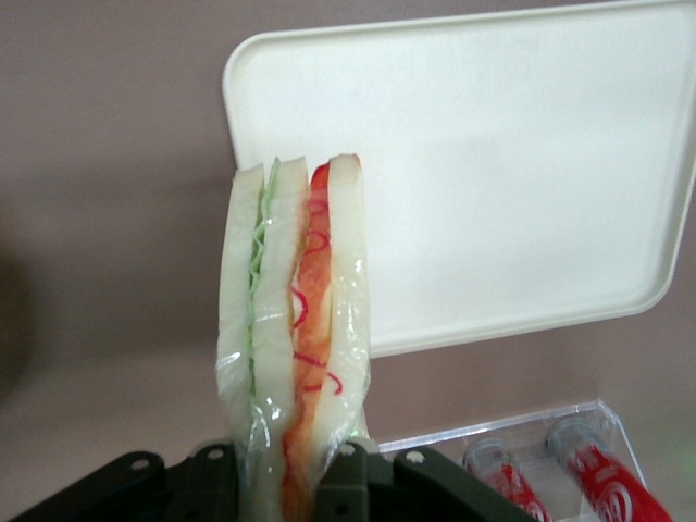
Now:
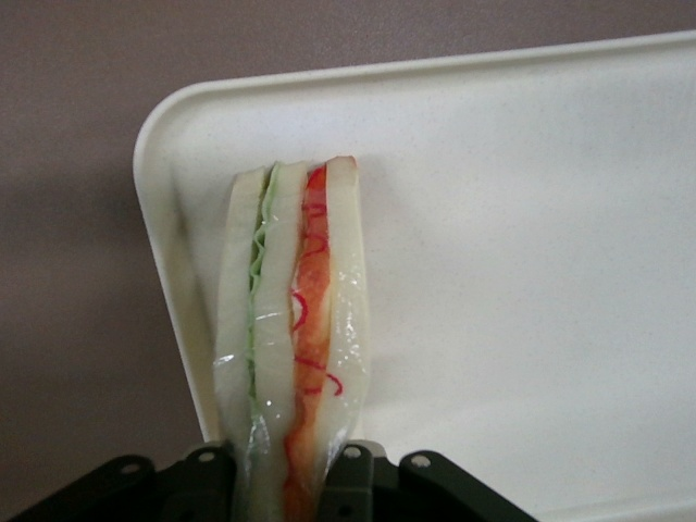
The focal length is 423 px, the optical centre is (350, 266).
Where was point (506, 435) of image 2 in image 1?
[438, 262]
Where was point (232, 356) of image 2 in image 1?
moved
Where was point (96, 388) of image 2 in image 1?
[192, 222]
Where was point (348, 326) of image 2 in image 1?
moved
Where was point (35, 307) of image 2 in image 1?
[160, 168]
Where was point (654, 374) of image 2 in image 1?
[528, 224]
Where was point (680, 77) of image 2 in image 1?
[532, 37]
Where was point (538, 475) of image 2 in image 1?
[459, 291]
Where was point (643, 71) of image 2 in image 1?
[512, 32]
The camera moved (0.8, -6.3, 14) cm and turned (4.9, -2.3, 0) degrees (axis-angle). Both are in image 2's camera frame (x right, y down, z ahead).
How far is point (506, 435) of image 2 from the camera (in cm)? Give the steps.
In image 1: (438, 262)
Lens distortion: small
Corrected for the turn = (438, 262) rotated by (-4.9, 2.3, 0) degrees = (456, 298)
Parallax in y = 298 − 435 = -137 px
Pixels from centre = 298 − 266 = 32 px
Depth = (focal length × move down − pixels from centre × move ahead) / parallax = (423 × (-6.3) − 32 × 14) / (-137) = (-2664.9 − 448) / (-137) = -3112.9 / (-137) = 22.7 cm
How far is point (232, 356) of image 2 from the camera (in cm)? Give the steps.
In image 1: it moved, so can't triangulate
Depth ≈ 12.0 cm
